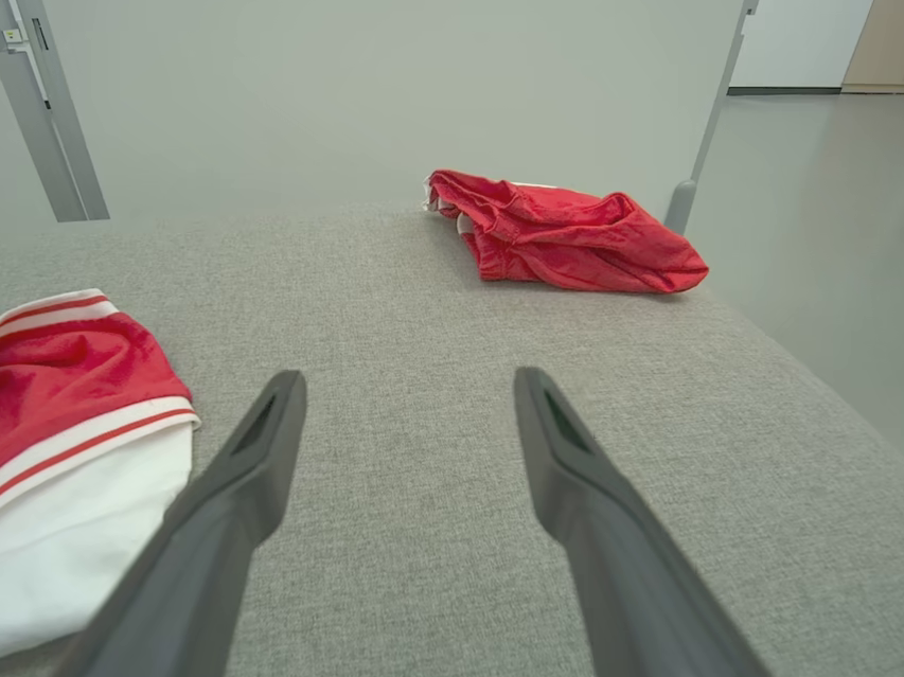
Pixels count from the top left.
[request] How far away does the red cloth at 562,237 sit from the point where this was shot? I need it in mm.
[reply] 317 millimeters.
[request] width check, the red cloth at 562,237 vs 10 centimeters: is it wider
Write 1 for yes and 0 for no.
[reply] 0
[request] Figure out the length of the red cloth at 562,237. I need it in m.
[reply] 0.16 meters.
